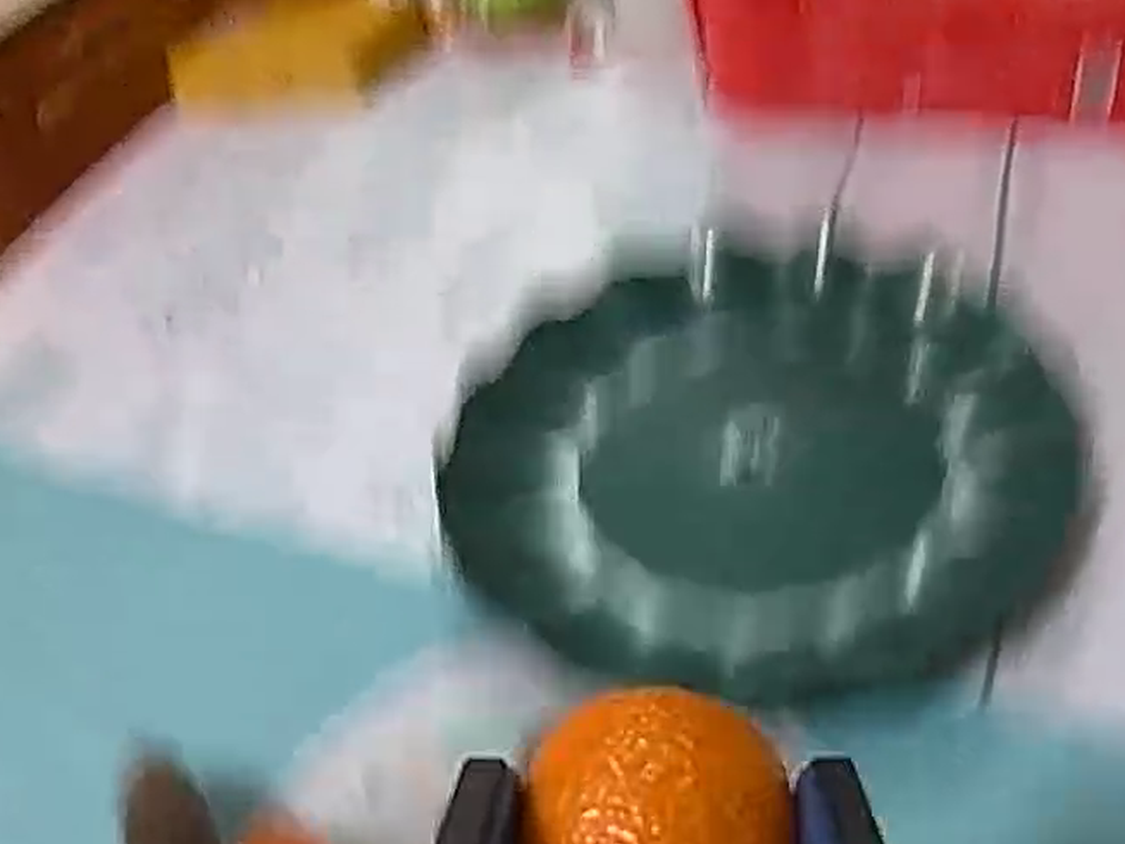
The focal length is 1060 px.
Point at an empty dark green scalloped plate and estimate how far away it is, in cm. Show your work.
Position in the image: (515, 517)
Endpoints: (434, 474), (1092, 462)
Size in pixels = √((1092 − 434)² + (474 − 462)²) = 658 px
True size ≈ 23.9 cm
Depth = focal length × true size ÷ size in pixels = 1060 × 23.9 ÷ 658 = 38.5 cm
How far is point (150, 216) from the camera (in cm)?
62.0
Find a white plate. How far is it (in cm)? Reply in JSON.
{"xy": [378, 760], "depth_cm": 34.4}
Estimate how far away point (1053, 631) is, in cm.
33.6
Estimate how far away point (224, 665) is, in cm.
37.9
